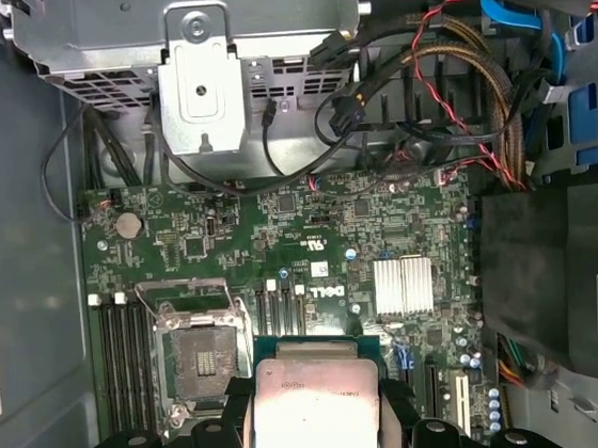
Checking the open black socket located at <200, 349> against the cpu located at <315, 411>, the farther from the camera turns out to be the open black socket.
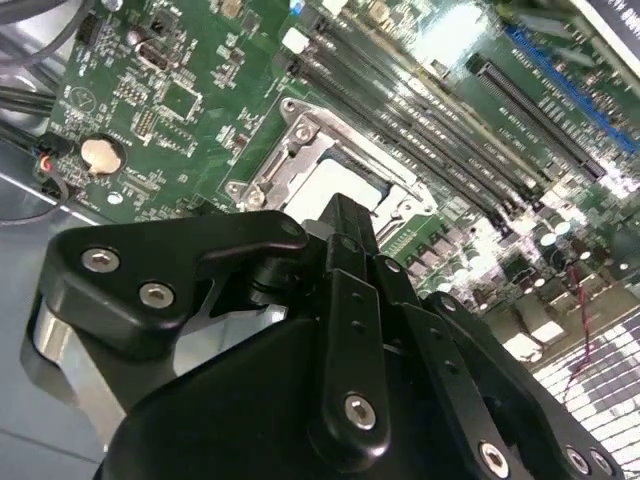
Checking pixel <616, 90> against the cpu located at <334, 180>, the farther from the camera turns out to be the cpu located at <334, 180>.
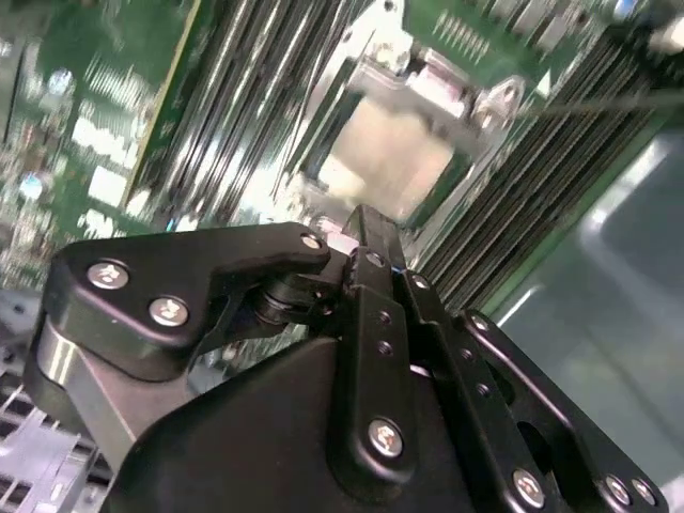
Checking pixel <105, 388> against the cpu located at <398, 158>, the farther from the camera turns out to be the cpu located at <398, 158>.
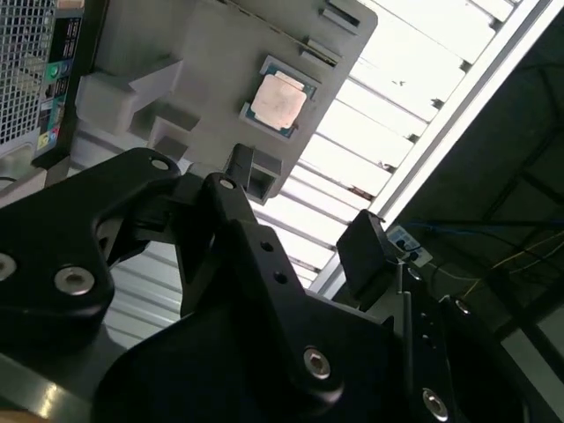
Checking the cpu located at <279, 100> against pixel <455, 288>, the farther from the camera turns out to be pixel <455, 288>.
